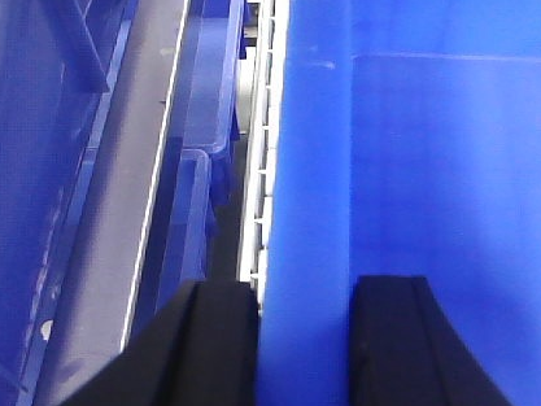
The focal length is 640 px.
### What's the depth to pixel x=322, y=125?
14 cm.

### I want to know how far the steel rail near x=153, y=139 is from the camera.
36 cm.

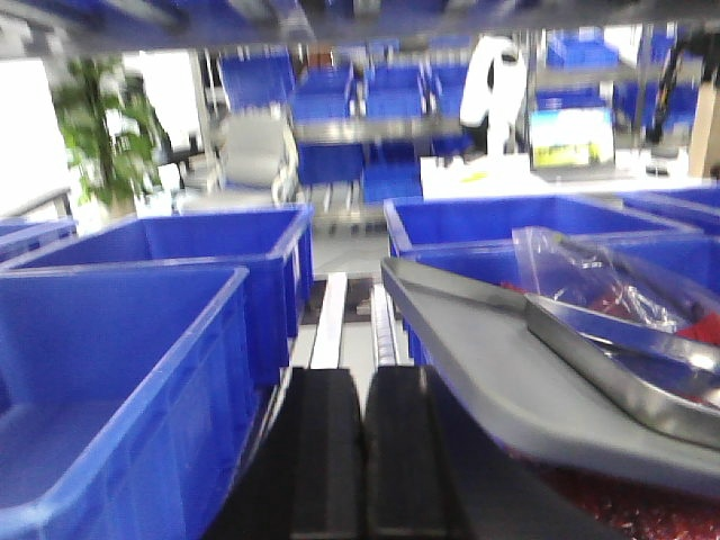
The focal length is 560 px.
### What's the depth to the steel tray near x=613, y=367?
33 cm.

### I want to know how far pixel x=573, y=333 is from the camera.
38 cm.

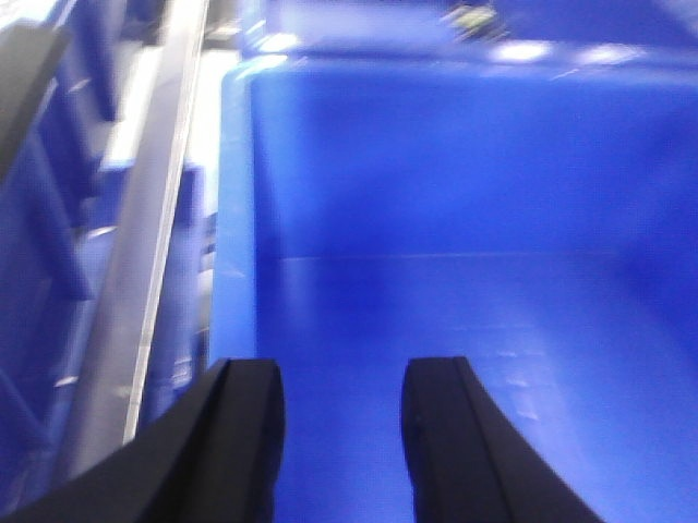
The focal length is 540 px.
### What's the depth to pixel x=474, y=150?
37 cm.

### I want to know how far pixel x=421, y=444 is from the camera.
9 cm.

